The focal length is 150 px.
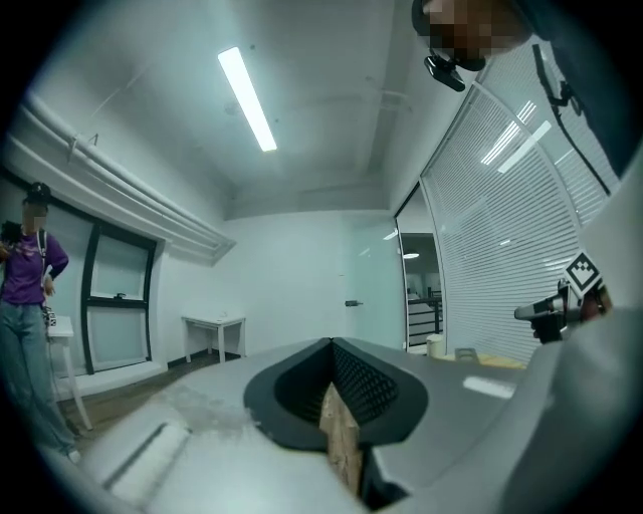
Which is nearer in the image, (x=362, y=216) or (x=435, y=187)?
(x=435, y=187)

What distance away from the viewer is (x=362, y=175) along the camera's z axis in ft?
8.70

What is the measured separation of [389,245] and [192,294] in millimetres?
3119

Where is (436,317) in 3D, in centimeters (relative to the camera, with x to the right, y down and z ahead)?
(190.8, 100.8, 217.1)

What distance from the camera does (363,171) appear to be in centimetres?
254.7

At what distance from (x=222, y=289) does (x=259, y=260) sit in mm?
831

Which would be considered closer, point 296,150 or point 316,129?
point 316,129

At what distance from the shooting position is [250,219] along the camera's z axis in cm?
250.8

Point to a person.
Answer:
(25, 292)

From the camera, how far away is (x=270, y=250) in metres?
2.31

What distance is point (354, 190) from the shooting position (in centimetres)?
259.2

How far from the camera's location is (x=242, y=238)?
7.929 ft

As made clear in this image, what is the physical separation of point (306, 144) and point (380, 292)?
2569 millimetres

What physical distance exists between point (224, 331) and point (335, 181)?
3249 mm

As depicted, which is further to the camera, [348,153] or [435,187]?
[348,153]

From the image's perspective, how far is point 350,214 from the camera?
234.5cm

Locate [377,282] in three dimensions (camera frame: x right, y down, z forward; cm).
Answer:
(73.6, 33.3, 207.0)

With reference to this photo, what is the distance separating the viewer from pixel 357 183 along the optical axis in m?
2.62
